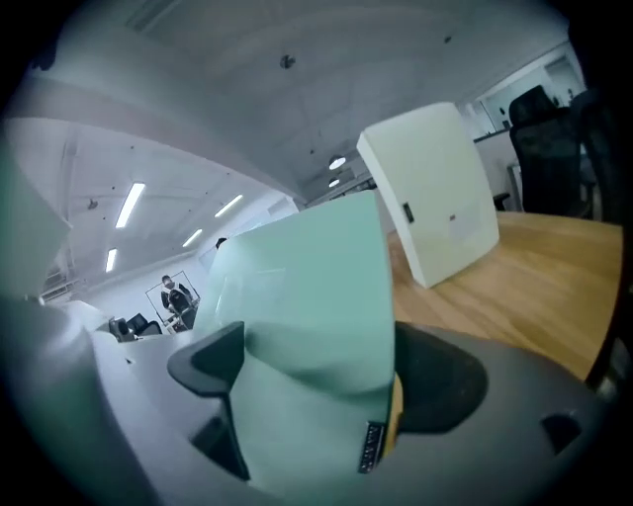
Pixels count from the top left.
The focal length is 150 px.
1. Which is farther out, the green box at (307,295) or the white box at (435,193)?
the white box
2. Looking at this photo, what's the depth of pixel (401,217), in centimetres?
25cm
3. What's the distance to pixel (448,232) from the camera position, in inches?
9in
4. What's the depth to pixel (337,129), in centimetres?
385cm
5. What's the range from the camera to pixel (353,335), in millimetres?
61mm
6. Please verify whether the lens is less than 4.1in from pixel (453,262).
no
